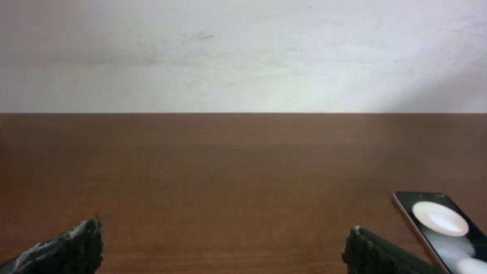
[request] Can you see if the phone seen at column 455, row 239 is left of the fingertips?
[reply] No.
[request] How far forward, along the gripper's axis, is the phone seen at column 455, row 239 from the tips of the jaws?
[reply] 15.3 centimetres.
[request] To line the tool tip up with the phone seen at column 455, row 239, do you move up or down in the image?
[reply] Down.
